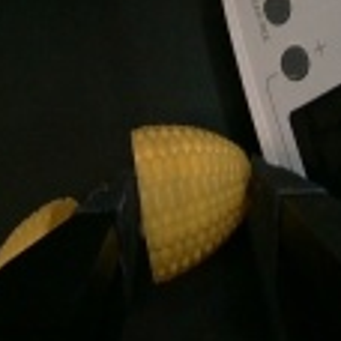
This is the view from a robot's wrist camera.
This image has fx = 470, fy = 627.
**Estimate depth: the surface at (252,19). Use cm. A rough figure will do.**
15 cm

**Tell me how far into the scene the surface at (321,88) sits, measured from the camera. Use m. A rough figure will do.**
0.14 m

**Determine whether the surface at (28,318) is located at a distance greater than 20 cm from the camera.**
nope

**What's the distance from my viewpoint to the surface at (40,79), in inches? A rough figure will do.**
7 in

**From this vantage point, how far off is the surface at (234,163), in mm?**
139 mm

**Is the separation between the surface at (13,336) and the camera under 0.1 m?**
yep

